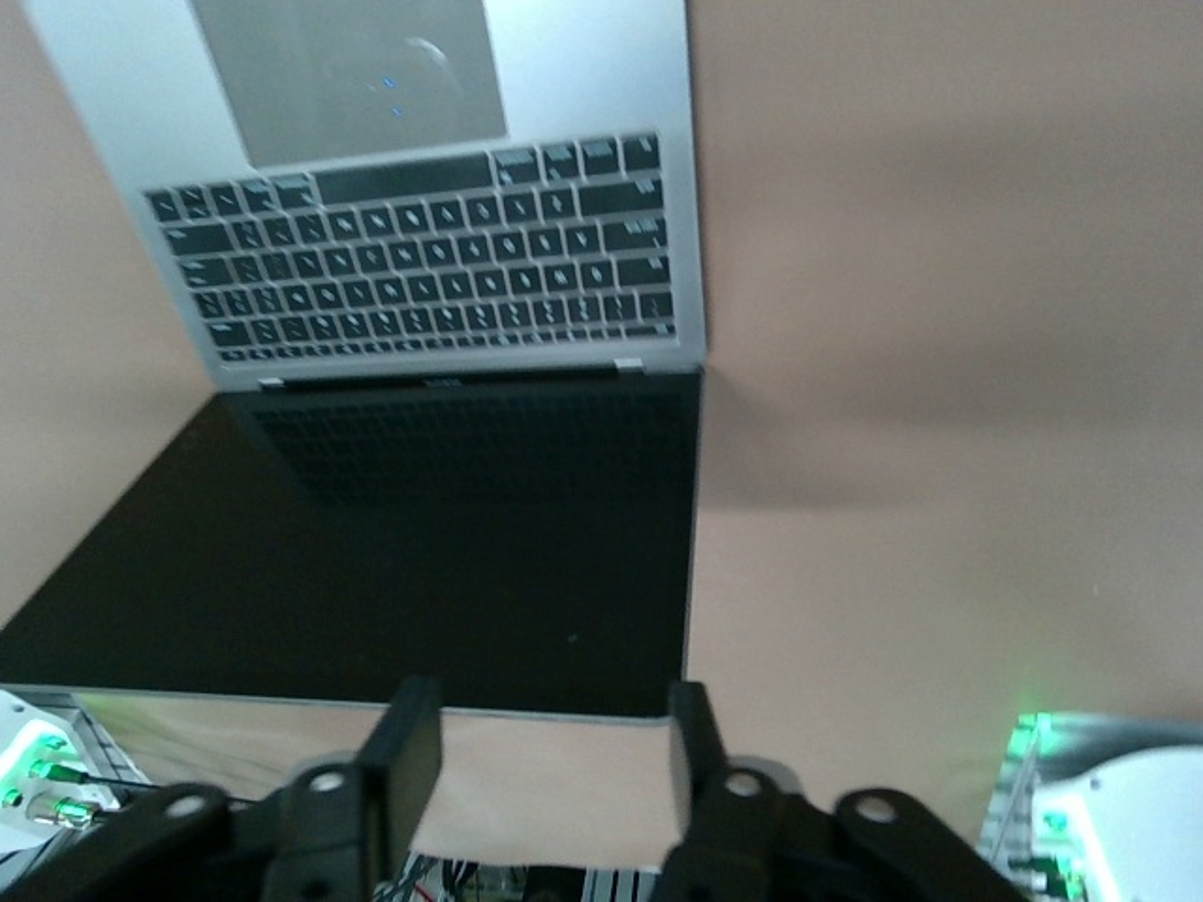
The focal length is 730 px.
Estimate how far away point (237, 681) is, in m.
0.28
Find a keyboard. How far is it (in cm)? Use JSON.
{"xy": [519, 245], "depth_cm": 36.5}
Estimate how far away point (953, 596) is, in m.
0.46
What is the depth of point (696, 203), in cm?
34.3
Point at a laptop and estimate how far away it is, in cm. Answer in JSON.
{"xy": [416, 215], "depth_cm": 36.4}
